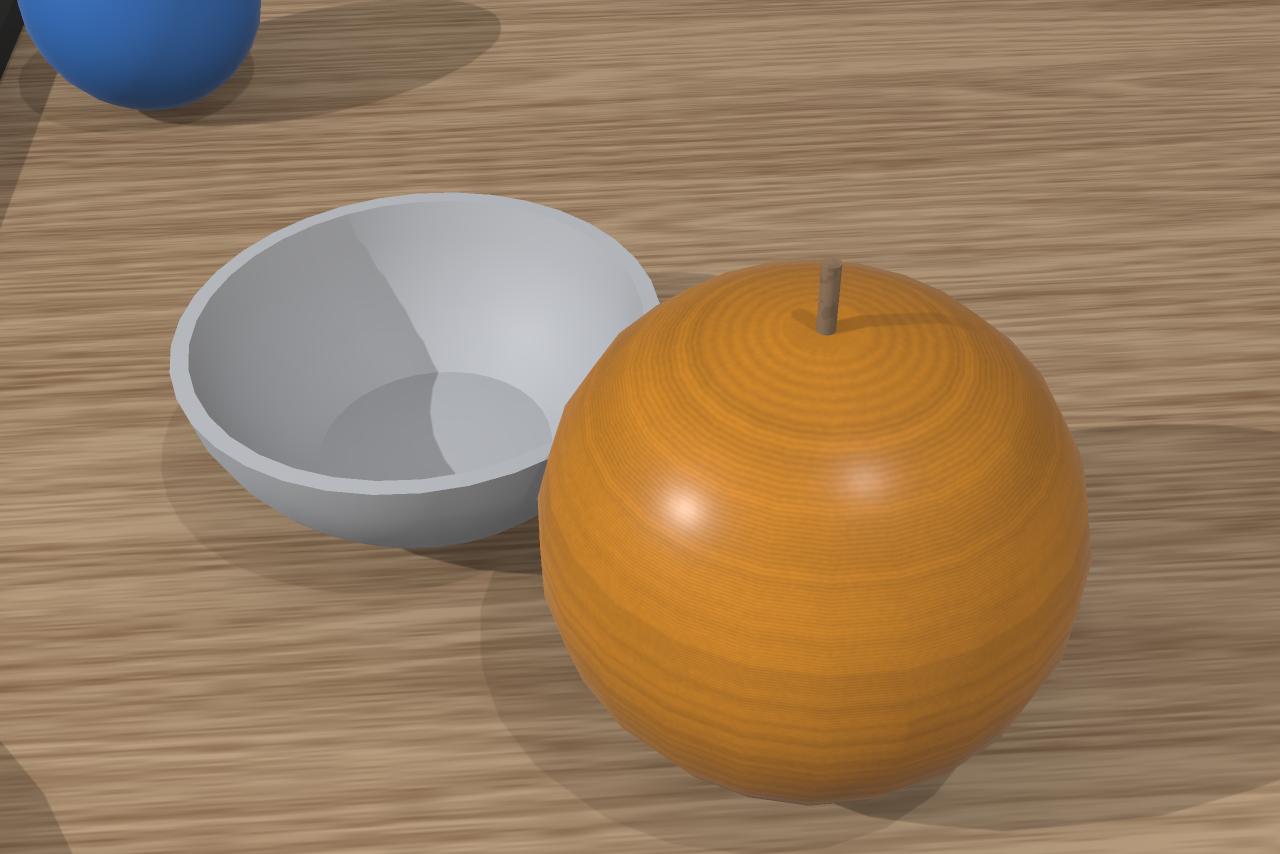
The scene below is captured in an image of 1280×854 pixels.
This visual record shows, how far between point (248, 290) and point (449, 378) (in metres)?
0.041

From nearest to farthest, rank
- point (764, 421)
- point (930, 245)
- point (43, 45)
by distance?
point (764, 421) → point (930, 245) → point (43, 45)

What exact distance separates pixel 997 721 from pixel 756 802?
0.044 meters

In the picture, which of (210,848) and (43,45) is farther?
(43,45)

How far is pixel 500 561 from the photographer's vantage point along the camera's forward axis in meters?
0.249

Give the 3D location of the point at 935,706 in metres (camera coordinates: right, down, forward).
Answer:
(0.036, 0.034, 0.175)

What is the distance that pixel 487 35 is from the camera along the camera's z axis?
0.395m

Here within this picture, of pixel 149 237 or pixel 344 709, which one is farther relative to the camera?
pixel 149 237

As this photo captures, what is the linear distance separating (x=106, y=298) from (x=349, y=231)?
6.8 centimetres

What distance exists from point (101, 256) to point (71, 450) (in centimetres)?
6.4

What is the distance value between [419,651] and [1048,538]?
0.345ft

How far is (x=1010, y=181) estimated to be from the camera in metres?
0.337

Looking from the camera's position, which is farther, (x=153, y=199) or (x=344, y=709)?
(x=153, y=199)

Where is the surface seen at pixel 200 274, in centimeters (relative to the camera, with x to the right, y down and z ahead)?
(-9.5, -3.3, 31.4)

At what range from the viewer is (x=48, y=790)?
0.709 ft

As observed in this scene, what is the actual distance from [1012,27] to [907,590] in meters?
0.269

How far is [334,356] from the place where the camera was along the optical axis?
276 mm

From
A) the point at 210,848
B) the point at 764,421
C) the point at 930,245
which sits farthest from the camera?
the point at 930,245

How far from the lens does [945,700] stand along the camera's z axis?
0.575 feet

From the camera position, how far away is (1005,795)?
213 mm

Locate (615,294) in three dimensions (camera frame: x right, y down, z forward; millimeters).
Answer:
(-4, -24, 264)

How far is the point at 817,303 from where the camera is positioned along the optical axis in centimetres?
18.6

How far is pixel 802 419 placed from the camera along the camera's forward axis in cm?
17.2
